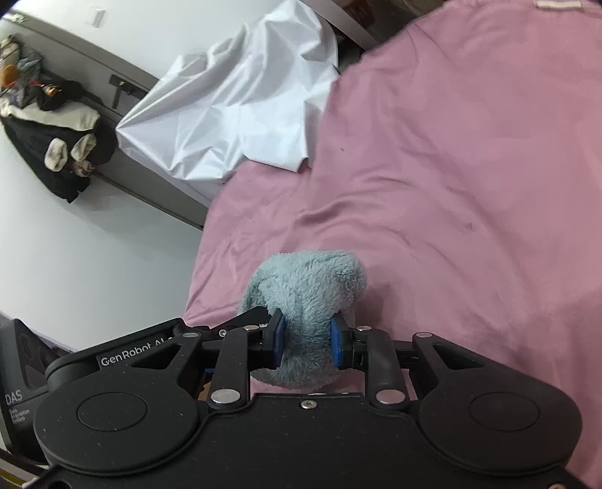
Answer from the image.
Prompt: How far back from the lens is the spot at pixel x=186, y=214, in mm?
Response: approx. 1562 millimetres

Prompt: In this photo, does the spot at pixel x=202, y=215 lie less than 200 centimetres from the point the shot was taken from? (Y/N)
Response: Y

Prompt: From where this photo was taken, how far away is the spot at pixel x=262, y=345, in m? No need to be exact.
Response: approx. 0.09 metres

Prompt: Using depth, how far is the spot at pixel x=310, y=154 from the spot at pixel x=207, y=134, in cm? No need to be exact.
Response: approx. 42 centimetres

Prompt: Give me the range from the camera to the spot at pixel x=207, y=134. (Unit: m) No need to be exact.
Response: approx. 0.63 metres

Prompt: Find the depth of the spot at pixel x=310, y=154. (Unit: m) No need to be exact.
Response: approx. 0.35 metres

